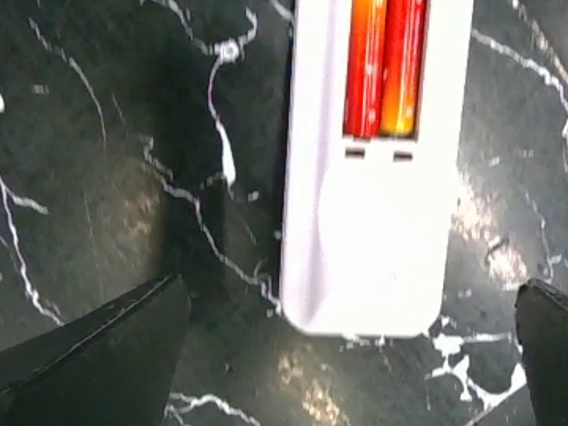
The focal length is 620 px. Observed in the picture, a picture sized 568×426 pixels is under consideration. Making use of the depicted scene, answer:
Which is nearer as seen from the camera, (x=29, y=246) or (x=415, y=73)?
(x=415, y=73)

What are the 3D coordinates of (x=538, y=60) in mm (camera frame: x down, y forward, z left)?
(-48, 184, -80)

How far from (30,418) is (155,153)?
113 millimetres

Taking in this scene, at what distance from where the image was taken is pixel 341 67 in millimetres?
165

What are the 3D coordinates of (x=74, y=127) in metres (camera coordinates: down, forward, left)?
(-0.025, 0.186, 0.060)

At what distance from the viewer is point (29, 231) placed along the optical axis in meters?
0.19

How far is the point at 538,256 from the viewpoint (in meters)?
0.20

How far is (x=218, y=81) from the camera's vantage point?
0.605 ft

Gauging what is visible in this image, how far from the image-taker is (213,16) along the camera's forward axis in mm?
181

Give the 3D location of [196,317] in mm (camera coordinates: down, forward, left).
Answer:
(33, 199, 27)

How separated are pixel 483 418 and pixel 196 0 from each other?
17.4 cm

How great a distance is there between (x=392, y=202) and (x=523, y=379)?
0.09 m

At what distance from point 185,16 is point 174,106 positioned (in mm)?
26

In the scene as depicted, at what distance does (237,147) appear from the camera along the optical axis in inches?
7.41

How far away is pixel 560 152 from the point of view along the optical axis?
19.0 cm

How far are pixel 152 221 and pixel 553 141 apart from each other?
128mm

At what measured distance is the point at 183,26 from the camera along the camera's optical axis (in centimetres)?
18.1

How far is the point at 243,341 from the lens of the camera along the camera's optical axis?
201 millimetres

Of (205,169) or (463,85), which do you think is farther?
(205,169)

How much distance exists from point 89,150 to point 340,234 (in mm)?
78

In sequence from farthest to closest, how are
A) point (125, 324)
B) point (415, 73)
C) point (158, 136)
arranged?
point (158, 136), point (415, 73), point (125, 324)

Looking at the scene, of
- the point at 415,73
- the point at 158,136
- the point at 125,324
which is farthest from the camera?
the point at 158,136

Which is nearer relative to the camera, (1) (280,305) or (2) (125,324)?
(2) (125,324)
